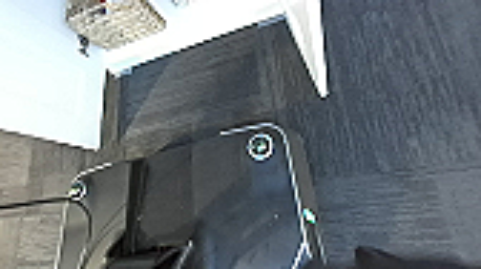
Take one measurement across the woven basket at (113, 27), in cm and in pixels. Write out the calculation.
Real size: about 35.6 cm
Opposite edges: (70, 27), (164, 27)
Apparent size = 164 - 70 = 94 px
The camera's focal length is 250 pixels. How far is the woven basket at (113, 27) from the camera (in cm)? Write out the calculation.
Distance = focal length * real size / apparent size = 250 * 35.6 / 94 = 94.7 cm
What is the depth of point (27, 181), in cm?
118.3
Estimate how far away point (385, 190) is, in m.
0.671
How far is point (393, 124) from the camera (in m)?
0.700
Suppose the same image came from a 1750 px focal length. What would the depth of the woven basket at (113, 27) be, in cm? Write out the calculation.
Distance = focal length * real size / apparent size = 1750 * 35.6 / 94 = 662.8 cm
